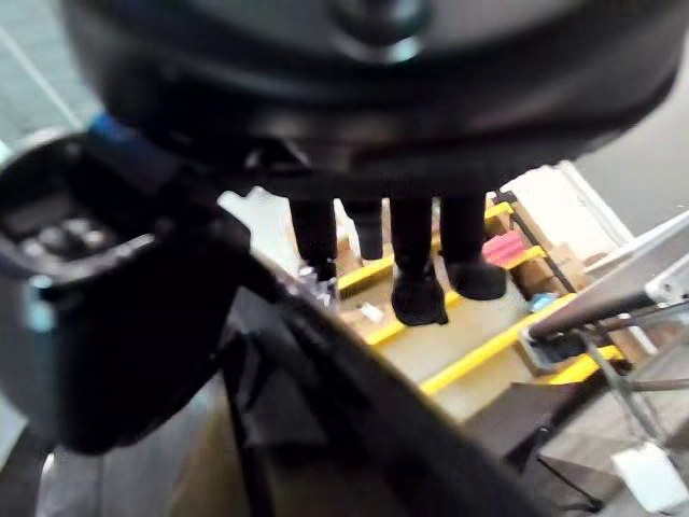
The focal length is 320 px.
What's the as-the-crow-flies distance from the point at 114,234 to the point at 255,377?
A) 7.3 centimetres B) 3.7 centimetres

B)

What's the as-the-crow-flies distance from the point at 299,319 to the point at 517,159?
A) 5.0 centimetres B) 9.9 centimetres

A)

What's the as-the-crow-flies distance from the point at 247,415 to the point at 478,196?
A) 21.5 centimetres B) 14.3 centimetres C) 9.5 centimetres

C)

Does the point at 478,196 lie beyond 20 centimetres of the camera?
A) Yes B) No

B)

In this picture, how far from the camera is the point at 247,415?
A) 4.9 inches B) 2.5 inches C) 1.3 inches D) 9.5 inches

B)

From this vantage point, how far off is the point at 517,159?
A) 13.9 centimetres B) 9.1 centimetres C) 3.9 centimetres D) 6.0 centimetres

D)

